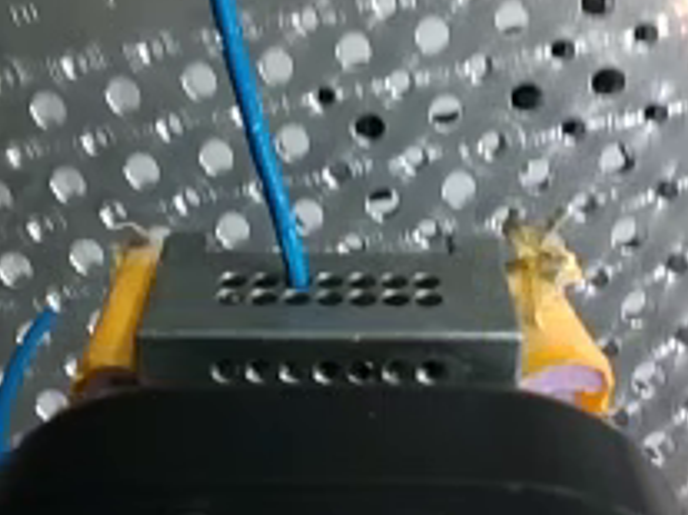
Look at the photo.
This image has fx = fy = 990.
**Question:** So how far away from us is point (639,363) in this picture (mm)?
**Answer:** 268 millimetres

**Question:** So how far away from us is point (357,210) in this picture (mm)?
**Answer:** 260 millimetres

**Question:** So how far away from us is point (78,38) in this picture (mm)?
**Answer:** 251 millimetres

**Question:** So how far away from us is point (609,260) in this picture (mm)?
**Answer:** 261 millimetres

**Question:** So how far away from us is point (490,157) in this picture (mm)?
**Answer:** 255 millimetres

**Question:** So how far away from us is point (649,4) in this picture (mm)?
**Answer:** 244 millimetres

